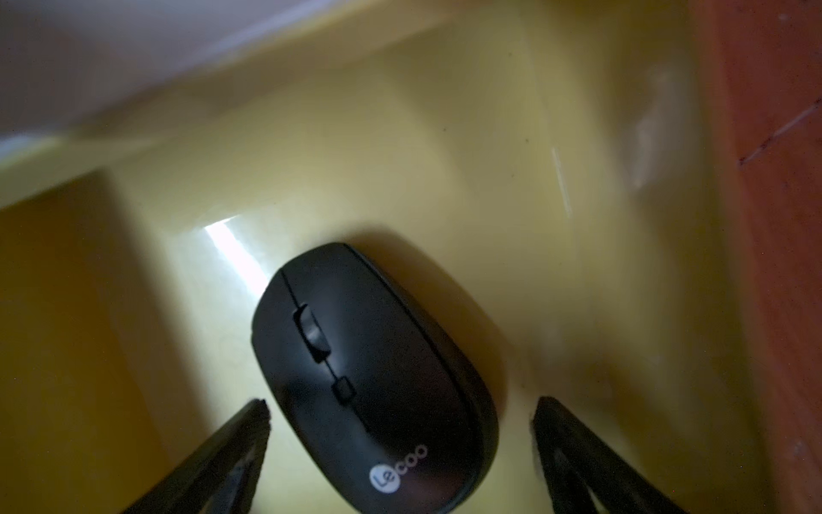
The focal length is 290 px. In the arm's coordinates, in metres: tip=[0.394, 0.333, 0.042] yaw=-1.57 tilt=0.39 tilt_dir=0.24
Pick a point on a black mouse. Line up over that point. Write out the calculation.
Black mouse: pixel (381, 393)
Going straight down, the gripper lands at: (405, 417)
Error right in the picture ≈ -0.007 m
Error up in the picture ≈ 0.011 m
Picture right, in the arm's axes = (cos(yaw), sin(yaw)) = (cos(-1.57), sin(-1.57)) = (0.001, -1.000)
Picture up, in the arm's axes = (-sin(yaw), cos(yaw)) = (1.000, 0.001)
Move = error right × picture right + error up × picture up = -0.007 × (0.001, -1.000) + 0.011 × (1.000, 0.001) = (0.011, 0.007) m
Goal = tip + move = (0.394, 0.333) + (0.011, 0.007) = (0.405, 0.340) m
Distance to move = √(0.011² + 0.007²) = 0.013 m
Lined up to begin with (within 0.02 m)? 0.013 < 0.02, so yes
